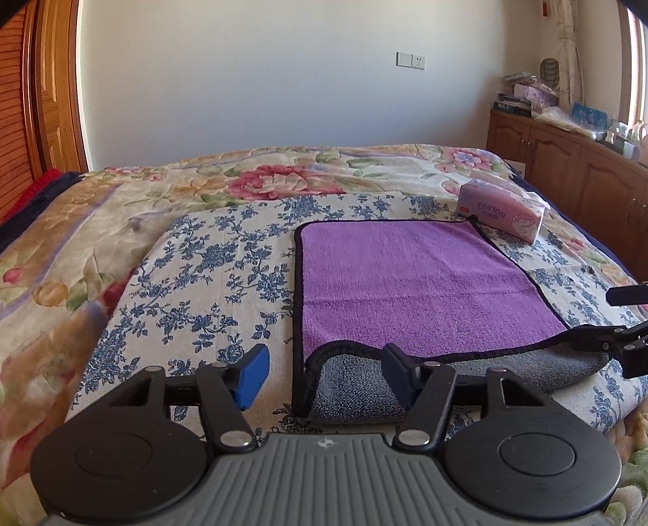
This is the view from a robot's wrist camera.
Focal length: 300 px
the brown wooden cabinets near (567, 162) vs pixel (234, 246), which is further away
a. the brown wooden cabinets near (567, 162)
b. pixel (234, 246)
a.
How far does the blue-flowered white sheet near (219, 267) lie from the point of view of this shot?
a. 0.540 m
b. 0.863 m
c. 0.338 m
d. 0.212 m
c.
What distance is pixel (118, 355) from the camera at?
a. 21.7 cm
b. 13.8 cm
a.
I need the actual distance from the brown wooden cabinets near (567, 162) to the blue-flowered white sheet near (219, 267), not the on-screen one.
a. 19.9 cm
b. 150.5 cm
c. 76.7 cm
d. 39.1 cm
b.
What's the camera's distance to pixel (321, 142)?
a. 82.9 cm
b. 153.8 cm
b.
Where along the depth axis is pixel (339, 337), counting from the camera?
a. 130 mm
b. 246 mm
b.
